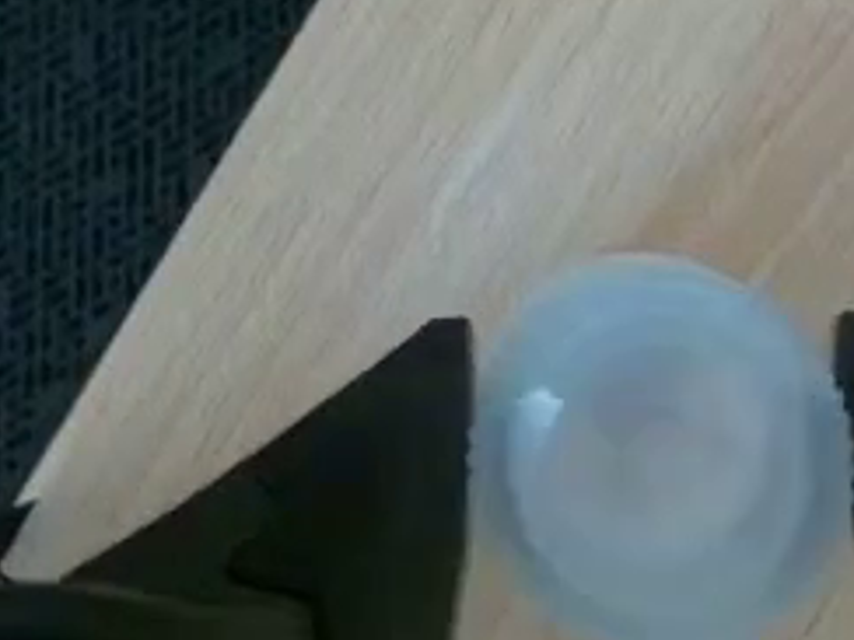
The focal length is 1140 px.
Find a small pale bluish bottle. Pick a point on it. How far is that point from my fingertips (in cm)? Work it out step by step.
Where the fingertips would meet: at (651, 371), depth: about 11.0 cm
Small pale bluish bottle: at (645, 459), depth: about 8.7 cm
Ahead = object depth - fingertip depth = 8.7 - 11.0 = -2.3 cm
Right of the fingertips: about -0.2 cm
Down from the fingertips: about 0.3 cm
Total distance = sqrt(ahead^2 + right^2 + down^2) = sqrt((-2.3)^2 + (-0.2)^2 + 0.3^2) = 2.3 cm
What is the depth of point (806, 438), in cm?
8.8
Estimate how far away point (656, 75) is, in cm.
15.0
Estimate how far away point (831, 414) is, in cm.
9.0
